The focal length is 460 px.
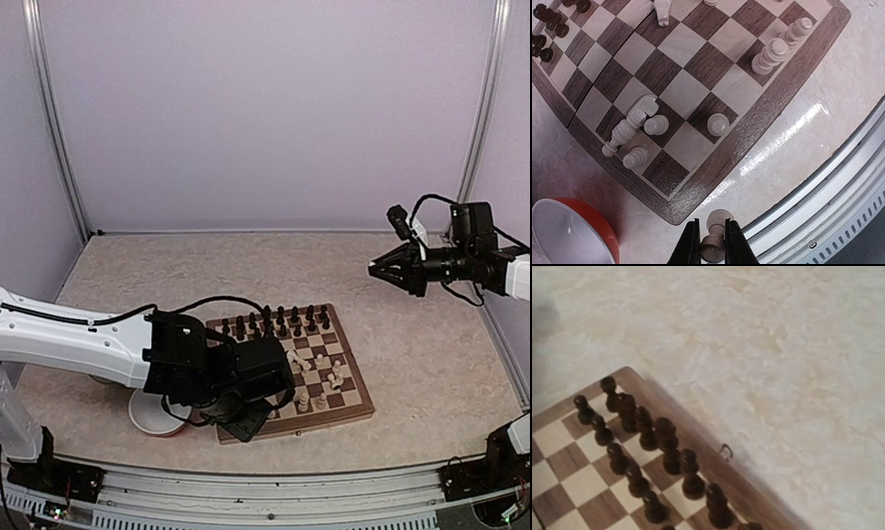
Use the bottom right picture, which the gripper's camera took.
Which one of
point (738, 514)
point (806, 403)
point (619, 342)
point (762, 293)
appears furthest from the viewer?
point (762, 293)

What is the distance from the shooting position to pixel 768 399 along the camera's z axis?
43.0cm

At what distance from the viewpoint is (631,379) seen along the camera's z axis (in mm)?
433

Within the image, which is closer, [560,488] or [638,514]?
[638,514]

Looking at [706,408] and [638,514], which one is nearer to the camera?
[638,514]

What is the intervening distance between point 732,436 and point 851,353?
0.522 ft

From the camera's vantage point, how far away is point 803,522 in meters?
0.340

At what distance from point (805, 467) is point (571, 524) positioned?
0.191 meters

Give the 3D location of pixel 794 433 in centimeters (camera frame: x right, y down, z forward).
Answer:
(7.5, 3.1, 40.0)

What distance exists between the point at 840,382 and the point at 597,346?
26.7 centimetres

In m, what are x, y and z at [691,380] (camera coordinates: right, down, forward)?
(-0.017, -0.017, 0.458)

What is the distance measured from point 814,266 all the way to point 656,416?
32.3 centimetres

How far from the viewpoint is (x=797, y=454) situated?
1.259 ft

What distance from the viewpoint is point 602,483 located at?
35.2 centimetres

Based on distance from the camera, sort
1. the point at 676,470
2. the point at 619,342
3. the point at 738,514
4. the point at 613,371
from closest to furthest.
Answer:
the point at 738,514, the point at 676,470, the point at 613,371, the point at 619,342

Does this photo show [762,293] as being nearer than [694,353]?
No

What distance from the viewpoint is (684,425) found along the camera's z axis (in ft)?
1.270

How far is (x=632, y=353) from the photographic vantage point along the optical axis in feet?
1.630

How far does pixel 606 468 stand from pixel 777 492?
0.138 meters

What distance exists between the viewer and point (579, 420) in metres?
0.401

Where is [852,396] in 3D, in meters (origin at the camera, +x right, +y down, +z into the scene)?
(0.136, -0.002, 0.422)

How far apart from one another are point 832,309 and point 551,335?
33.4 cm

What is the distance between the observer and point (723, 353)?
0.482 m
